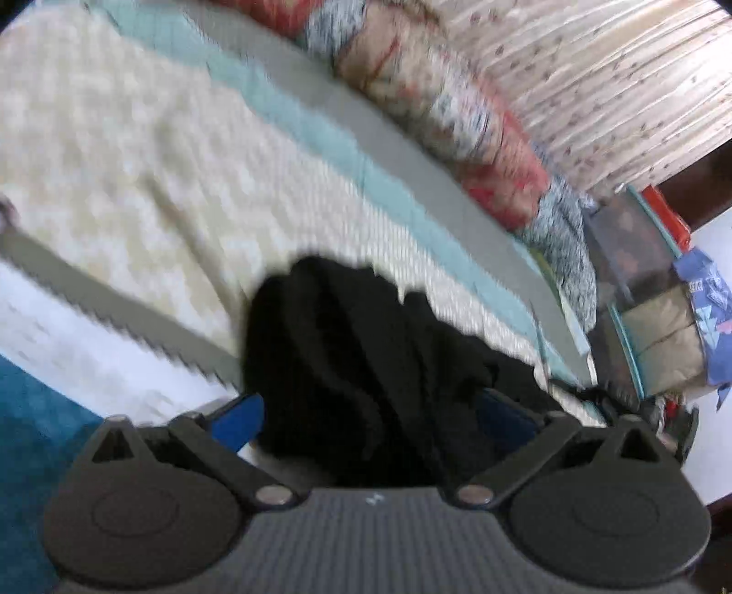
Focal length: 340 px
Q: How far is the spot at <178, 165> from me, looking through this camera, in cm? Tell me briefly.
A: I'd estimate 18.7 centimeters.
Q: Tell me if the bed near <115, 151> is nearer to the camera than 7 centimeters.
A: no
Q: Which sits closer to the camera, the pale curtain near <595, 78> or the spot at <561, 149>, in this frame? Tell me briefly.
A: Should be the pale curtain near <595, 78>.
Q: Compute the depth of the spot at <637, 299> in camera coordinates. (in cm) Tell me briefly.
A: Depth: 96.8 centimeters.
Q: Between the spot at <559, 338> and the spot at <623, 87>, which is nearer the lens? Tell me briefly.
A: It's the spot at <559, 338>.
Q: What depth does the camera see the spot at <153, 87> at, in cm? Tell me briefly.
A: Somewhere near 19.4 centimeters.
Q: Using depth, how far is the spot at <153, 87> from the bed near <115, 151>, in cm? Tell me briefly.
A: I'd say 10.0 centimeters.
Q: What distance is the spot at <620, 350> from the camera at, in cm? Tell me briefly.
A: I'd estimate 91.9 centimeters.
